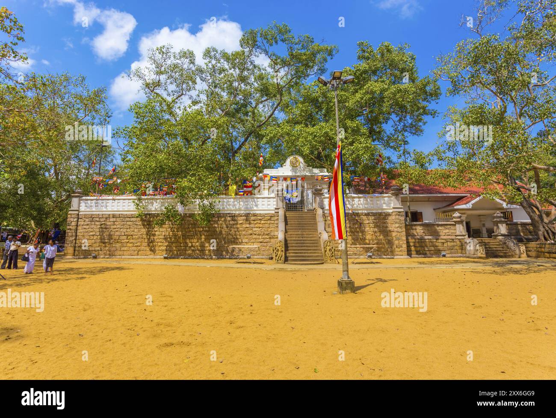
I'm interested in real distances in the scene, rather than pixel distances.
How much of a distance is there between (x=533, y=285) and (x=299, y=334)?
8.29 meters

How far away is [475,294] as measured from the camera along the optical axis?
7.29 metres

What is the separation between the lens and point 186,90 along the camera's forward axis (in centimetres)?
2508

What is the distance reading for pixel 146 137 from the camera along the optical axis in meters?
18.2

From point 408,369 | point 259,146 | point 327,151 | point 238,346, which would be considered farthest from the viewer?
point 259,146

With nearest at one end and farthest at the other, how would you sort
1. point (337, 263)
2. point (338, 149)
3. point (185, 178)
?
1. point (338, 149)
2. point (337, 263)
3. point (185, 178)

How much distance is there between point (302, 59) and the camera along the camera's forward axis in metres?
25.1

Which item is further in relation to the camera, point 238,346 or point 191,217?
point 191,217

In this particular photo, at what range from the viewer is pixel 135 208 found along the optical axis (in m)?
17.5

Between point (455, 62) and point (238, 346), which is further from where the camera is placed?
point (455, 62)

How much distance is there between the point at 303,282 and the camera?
9.52 metres

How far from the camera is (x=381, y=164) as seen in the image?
19844 millimetres

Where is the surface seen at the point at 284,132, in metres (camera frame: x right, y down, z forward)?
(0.52, -6.03, 21.20)

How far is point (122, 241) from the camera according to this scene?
685 inches

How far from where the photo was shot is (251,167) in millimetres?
26203

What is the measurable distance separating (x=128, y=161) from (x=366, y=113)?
17.9 m

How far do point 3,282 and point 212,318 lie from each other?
9.01 m

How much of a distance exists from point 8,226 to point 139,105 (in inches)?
678

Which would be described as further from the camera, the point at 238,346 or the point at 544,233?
the point at 544,233

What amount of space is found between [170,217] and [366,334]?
48.7 feet

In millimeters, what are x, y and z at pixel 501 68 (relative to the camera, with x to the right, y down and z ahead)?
(10715, -6734, 12883)

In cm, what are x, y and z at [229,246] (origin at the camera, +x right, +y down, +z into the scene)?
(-289, 224, 1617)

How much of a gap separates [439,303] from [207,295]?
609 centimetres
